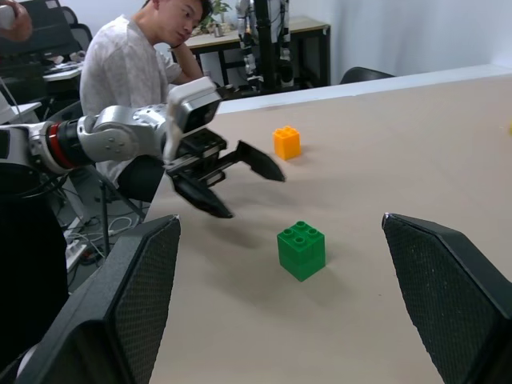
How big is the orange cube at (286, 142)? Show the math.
True size: about 5.2 cm
Opposite edges: (285, 126), (288, 159)
Size in pixels = sqrt((288 - 285)^2 + (159 - 126)^2) = 33 px
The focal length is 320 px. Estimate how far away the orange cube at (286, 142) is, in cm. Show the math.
Depth = focal length * true size / size in pixels = 320 * 5.2 / 33 = 50.4 cm
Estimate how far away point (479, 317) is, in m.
0.06
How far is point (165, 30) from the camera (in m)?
0.93
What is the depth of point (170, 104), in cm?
29.7
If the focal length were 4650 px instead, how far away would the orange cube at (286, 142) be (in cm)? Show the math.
Depth = focal length * true size / size in pixels = 4650 * 5.2 / 33 = 732.7 cm
